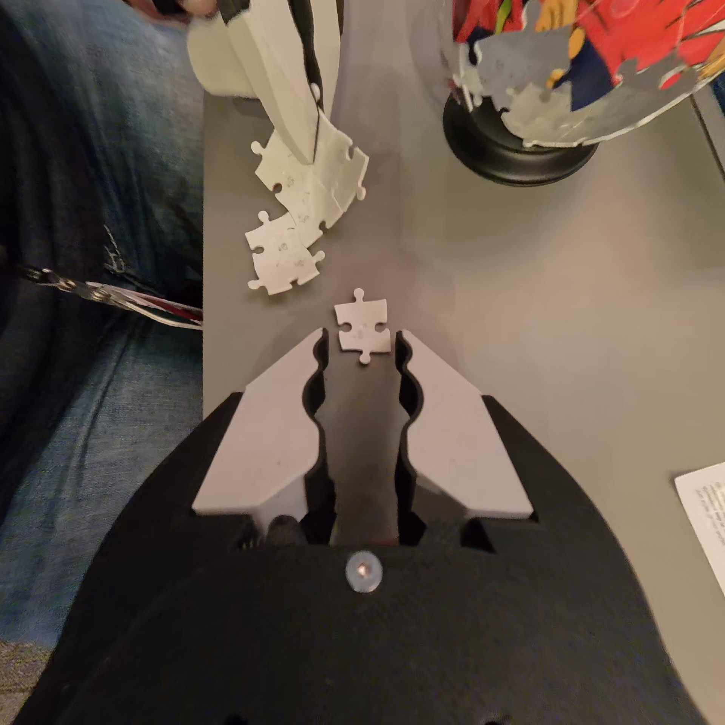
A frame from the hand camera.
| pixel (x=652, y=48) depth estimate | 4 inches |
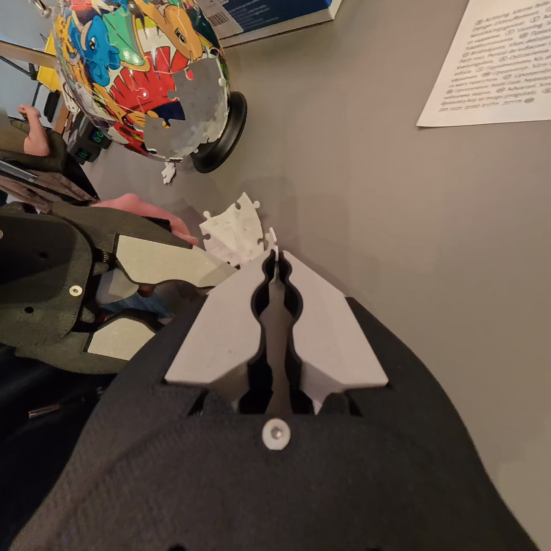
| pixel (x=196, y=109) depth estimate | 7 inches |
